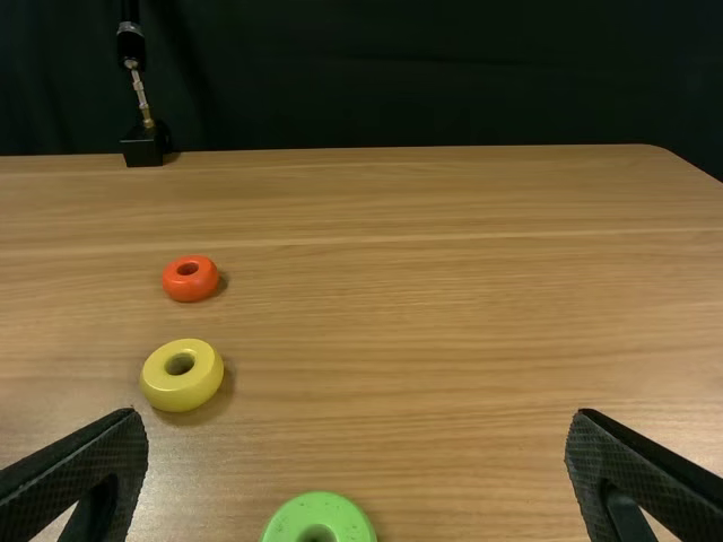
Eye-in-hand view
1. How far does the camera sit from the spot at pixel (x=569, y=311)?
Depth: 336 millimetres.
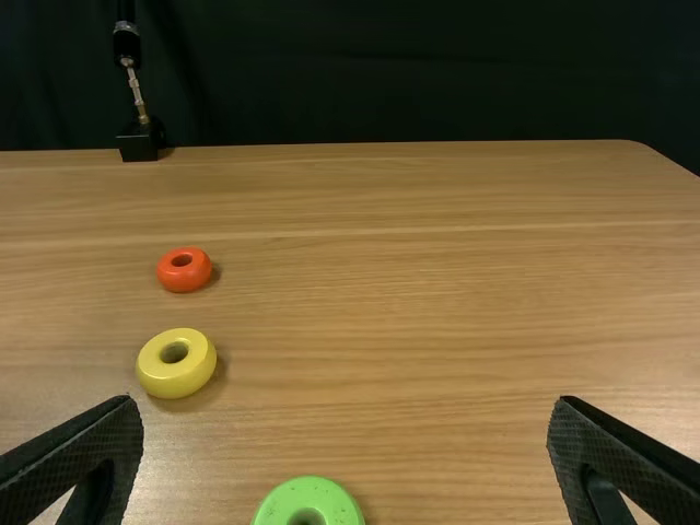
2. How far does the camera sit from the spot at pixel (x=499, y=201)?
Depth: 463 millimetres.
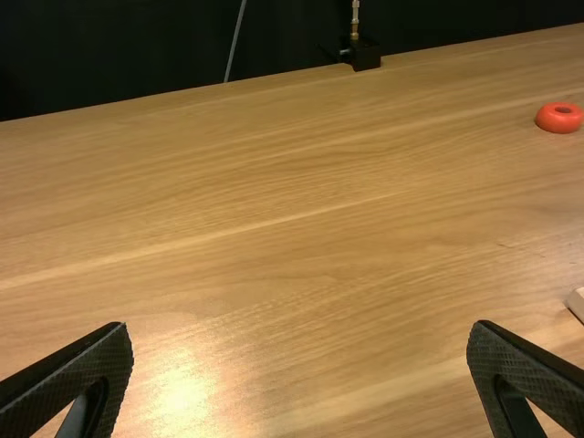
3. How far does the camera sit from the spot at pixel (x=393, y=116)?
Depth: 448 millimetres.
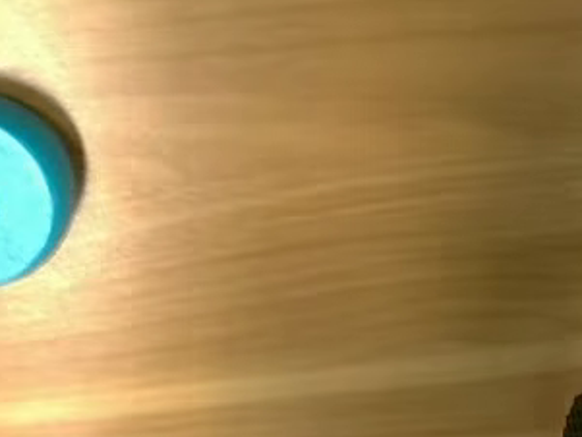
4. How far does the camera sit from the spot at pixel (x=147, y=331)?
Depth: 257 millimetres.
